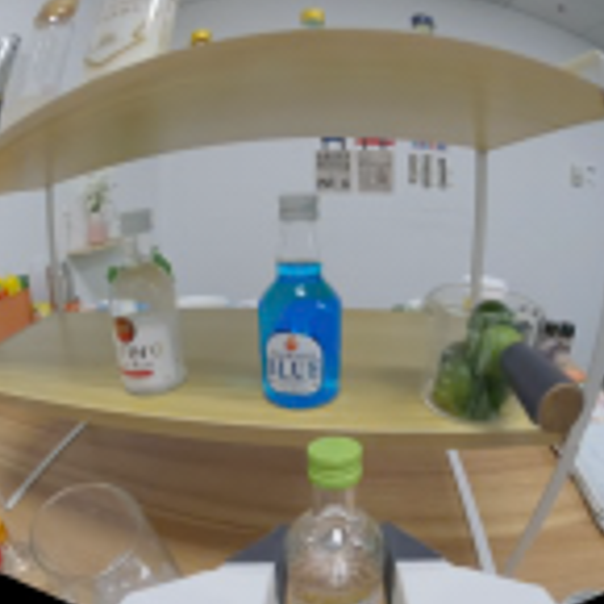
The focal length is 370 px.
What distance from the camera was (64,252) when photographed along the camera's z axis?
4.081 ft

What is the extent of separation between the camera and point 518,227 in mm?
1770

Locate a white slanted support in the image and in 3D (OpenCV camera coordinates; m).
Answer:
(556, 489), at (0.138, 0.097, 0.141)

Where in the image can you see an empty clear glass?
(89, 535)

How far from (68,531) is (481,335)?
219mm

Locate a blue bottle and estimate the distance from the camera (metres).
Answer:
[297,331], 0.157 metres

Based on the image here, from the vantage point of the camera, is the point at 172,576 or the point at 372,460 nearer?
the point at 172,576

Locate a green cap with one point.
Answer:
(335, 464)

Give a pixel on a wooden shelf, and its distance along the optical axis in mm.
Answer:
(214, 401), 177 mm

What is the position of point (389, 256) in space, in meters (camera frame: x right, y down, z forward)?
(0.466, -0.256, 1.918)

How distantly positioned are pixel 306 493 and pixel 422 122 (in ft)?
1.08

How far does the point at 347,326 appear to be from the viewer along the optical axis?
28.9 centimetres

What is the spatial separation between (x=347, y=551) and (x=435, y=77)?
188mm

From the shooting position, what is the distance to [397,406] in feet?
0.56

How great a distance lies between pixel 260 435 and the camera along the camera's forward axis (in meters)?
0.16

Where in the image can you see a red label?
[143, 322]

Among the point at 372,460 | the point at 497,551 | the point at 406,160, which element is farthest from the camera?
the point at 406,160

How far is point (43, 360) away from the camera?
0.23 meters

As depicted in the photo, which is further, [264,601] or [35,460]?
[35,460]

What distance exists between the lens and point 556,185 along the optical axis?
5.462ft

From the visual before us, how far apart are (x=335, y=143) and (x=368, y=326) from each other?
175.6 centimetres

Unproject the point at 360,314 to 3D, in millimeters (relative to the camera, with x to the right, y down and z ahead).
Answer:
(51, 10, 320)

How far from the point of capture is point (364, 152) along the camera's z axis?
1.80m
